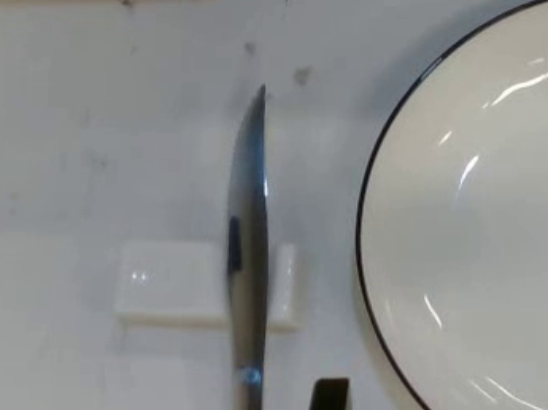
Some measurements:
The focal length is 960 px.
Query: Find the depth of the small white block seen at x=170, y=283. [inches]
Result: 14.6
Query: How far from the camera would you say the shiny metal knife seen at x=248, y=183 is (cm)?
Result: 38.8
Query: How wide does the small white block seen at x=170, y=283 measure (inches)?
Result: 1.7
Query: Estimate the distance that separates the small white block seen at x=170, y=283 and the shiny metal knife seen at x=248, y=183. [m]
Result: 0.051
